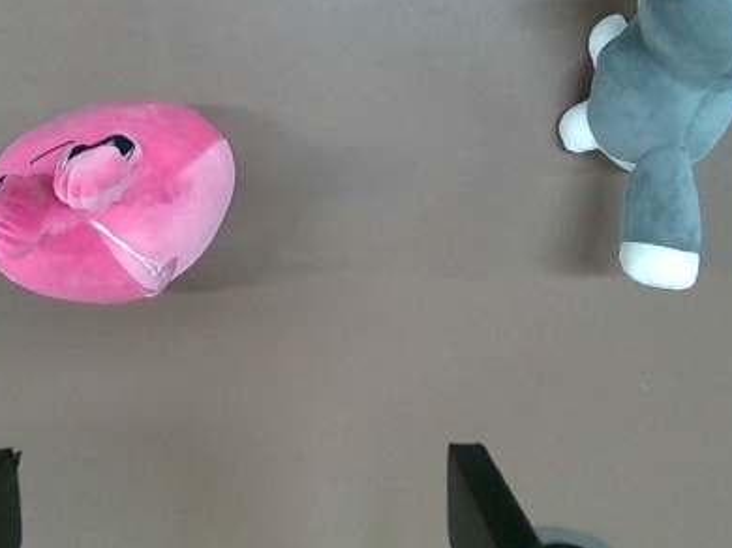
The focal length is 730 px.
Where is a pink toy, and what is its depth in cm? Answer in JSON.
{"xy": [106, 203], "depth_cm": 44.1}
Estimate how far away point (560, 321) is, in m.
0.634
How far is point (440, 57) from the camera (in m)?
0.595
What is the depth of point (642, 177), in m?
0.521
